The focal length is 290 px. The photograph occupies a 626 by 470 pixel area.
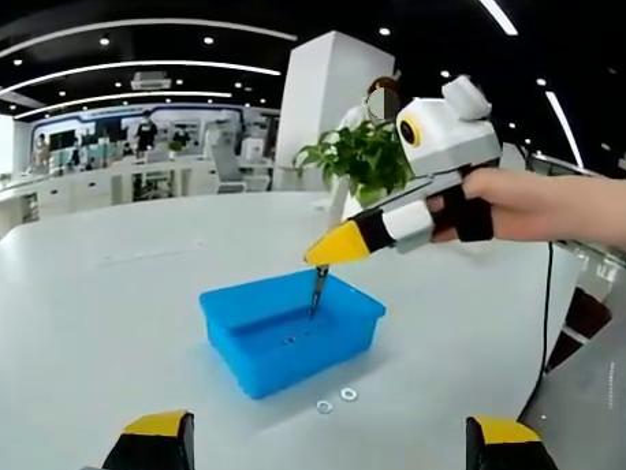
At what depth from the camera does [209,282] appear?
42.3 centimetres

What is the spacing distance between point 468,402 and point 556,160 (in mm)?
6432

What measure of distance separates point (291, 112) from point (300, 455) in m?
3.580

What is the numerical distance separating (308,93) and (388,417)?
339.3 centimetres

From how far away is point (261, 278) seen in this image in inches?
18.01

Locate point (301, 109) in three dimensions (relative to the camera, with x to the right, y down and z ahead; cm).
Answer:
(-15.3, -148.1, 317.8)

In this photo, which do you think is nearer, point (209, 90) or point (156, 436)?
point (156, 436)

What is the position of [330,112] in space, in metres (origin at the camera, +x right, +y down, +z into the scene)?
(0.168, -1.361, 2.988)

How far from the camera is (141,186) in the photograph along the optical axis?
3583mm

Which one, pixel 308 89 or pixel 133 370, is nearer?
pixel 133 370

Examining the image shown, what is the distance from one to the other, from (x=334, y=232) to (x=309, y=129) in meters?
3.101

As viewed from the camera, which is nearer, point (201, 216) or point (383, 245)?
point (383, 245)

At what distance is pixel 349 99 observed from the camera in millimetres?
3049

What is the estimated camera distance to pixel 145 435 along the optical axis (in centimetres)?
6.9

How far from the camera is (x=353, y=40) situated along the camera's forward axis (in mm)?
2846

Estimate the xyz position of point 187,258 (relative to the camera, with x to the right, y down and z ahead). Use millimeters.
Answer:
(-233, 38, 500)

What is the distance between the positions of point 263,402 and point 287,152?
3386 millimetres

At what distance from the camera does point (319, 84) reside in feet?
9.611

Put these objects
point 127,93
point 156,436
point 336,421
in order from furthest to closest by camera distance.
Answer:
1. point 127,93
2. point 336,421
3. point 156,436

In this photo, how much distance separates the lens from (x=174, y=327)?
304mm

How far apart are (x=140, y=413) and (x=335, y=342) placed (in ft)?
0.651

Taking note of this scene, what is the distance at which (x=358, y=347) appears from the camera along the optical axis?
29.4cm

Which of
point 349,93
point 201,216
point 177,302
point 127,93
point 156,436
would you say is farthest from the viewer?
point 127,93
